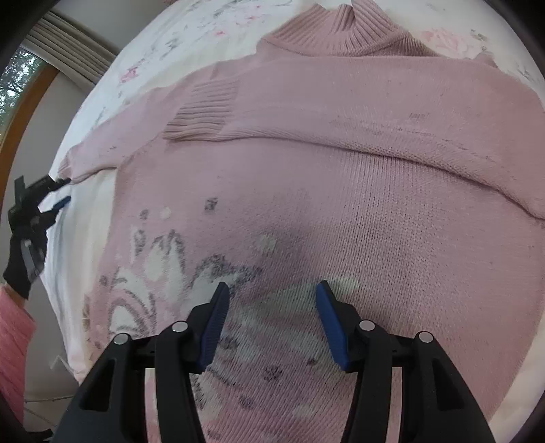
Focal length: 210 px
Prompt: What distance separates the pink sweater at [340, 170] from the camera?
Response: 0.126 meters.

Prompt: What distance separates pixel [340, 193] from the camera?
Response: 0.123 meters.

Prompt: What distance separates pixel [269, 306] from the camera?
Response: 0.121 meters.

